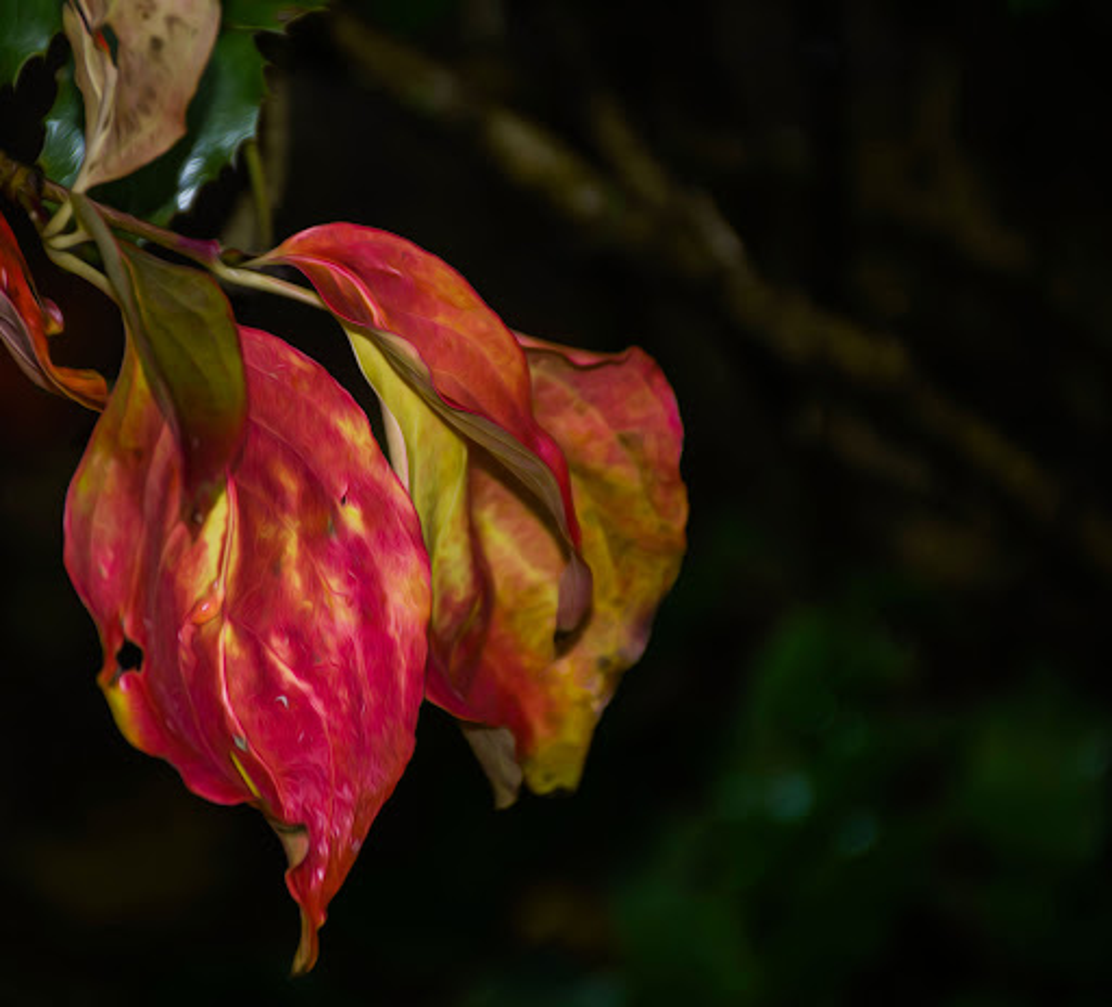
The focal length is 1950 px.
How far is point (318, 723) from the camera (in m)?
0.271
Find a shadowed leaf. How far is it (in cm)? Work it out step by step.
Location: (615, 550)
Edges: (502, 788), (628, 350)
Apparent size = √((628 − 502)² + (788 − 350)²) = 456 px
Physical size ≈ 7.2 cm
Depth = focal length × physical size / apparent size = 1950 × 7.2 / 456 = 30.8 cm
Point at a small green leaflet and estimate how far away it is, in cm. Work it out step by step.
Location: (181, 354)
Edges: (77, 194), (224, 480)
Apparent size = √((224 − 77)² + (480 − 194)²) = 322 px
Physical size ≈ 4.1 cm
Depth = focal length × physical size / apparent size = 1950 × 4.1 / 322 = 24.8 cm
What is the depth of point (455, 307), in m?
0.282
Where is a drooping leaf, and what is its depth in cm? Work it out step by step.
Location: (261, 608)
Edges: (131, 352), (313, 960)
Apparent size = √((313 − 131)² + (960 − 352)²) = 635 px
Physical size ≈ 8.8 cm
Depth = focal length × physical size / apparent size = 1950 × 8.8 / 635 = 27.0 cm
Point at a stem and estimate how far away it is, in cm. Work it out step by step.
Location: (81, 270)
Edges: (44, 246), (114, 291)
Apparent size = √((114 − 44)² + (291 − 246)²) = 83 px
Physical size ≈ 1.2 cm
Depth = focal length × physical size / apparent size = 1950 × 1.2 / 83 = 28.2 cm
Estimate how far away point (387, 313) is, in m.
0.277
